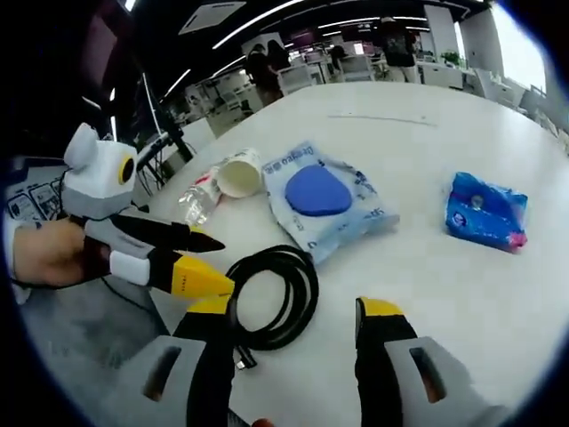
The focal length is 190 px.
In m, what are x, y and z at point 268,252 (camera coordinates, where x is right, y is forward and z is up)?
(-0.027, 0.208, -0.039)

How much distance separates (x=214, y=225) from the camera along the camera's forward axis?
0.925ft

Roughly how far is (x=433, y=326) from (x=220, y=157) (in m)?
0.58

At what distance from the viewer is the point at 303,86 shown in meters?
2.36

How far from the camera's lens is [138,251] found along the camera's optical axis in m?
0.10

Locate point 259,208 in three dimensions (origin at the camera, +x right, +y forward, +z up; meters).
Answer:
(-0.050, 0.274, 0.013)

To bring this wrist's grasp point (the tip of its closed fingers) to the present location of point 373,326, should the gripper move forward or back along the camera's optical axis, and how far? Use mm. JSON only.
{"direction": "back", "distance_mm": 55}

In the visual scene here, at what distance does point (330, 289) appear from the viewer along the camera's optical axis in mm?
163

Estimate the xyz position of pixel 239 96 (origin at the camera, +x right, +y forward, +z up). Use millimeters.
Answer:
(-1298, 3774, 2939)

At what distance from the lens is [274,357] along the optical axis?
0.431ft

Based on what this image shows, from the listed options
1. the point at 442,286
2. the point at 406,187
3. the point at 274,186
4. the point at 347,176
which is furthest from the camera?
the point at 274,186

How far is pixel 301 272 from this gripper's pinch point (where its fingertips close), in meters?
0.06

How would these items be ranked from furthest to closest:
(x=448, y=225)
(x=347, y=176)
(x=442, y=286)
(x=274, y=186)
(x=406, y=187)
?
1. (x=274, y=186)
2. (x=347, y=176)
3. (x=406, y=187)
4. (x=448, y=225)
5. (x=442, y=286)

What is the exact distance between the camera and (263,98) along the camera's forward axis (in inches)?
123.09

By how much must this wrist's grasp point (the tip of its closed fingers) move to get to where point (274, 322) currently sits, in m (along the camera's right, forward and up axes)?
(-0.028, 0.023, -0.040)

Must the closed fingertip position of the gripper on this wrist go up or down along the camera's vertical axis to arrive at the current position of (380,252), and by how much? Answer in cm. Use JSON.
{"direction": "up", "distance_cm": 2.1}

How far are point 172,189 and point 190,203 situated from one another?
29.3cm

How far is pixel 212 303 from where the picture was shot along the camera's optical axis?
9.1 centimetres

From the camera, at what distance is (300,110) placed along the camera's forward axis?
22.81 inches

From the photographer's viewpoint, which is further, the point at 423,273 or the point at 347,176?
the point at 347,176

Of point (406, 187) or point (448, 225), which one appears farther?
point (406, 187)

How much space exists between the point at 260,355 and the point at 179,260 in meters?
0.11

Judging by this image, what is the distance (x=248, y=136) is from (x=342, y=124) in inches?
11.69

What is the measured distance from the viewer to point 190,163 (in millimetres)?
586

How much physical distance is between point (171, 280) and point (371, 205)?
20.4cm

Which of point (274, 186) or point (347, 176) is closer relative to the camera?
point (347, 176)

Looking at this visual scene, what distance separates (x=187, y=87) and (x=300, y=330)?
6.41 m
